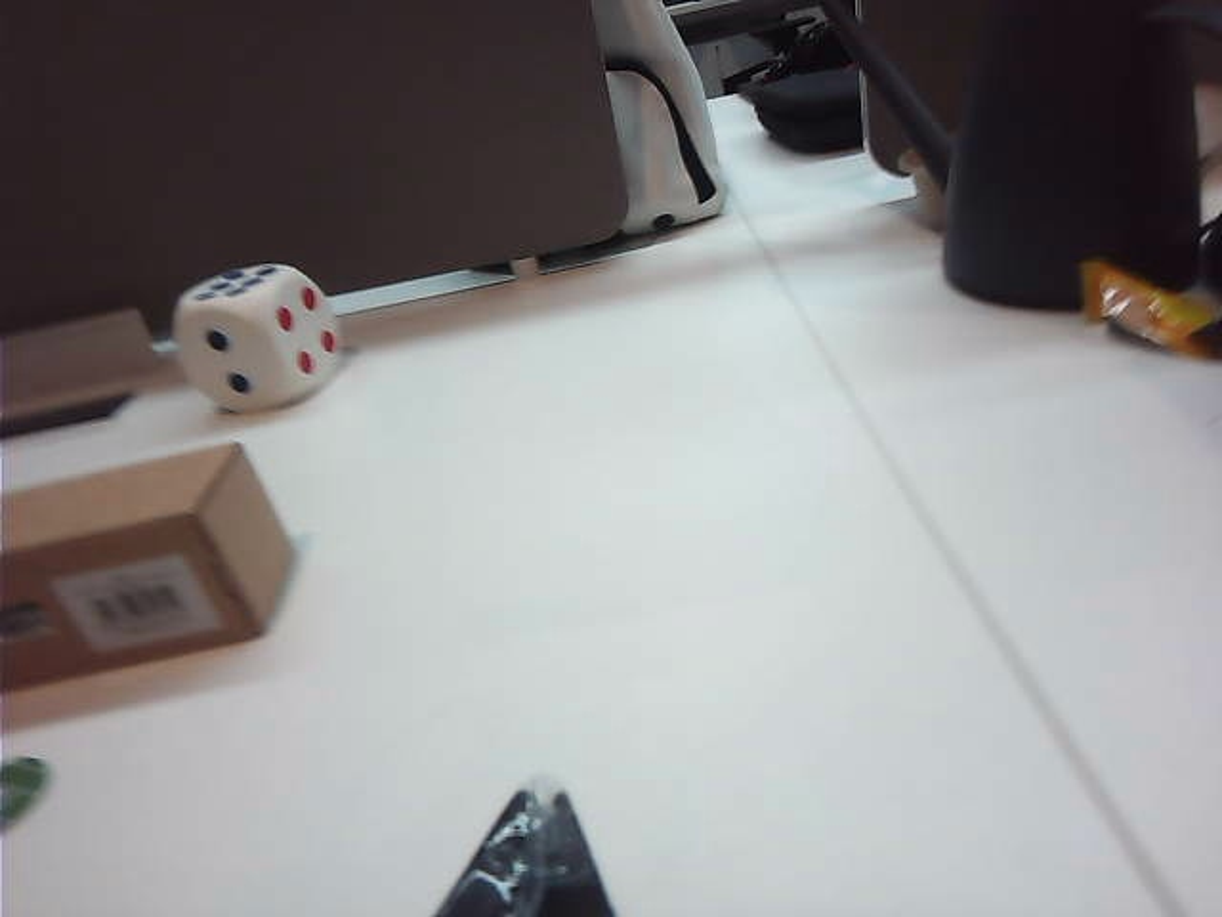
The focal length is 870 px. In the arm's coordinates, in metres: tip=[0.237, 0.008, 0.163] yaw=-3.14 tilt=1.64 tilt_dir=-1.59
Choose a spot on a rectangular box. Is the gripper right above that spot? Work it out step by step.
Rectangular box: at (159, 558)
Going straight down, the gripper lands: below the image
Error right in the image ≈ -0.213 m
Error up in the image ≈ 0.231 m
Image right, in the arm's axes = (cos(yaw), sin(yaw)) = (cos(-3.14), sin(-3.14)) = (-1.000, -0.002)
Image up, in the arm's axes = (-sin(yaw), cos(yaw)) = (0.002, -1.000)
Move = error right × image right + error up × image up = -0.213 × (-1.000, -0.002) + 0.231 × (0.002, -1.000) = (0.213, -0.231) m
Target = tip + move = (0.237, 0.008) + (0.213, -0.231) = (0.450, -0.223) m
Length of the move = √(0.213² + (-0.231)²) = 0.314 m
Lined up (within 0.02 m)? 0.314 ≥ 0.02, so no
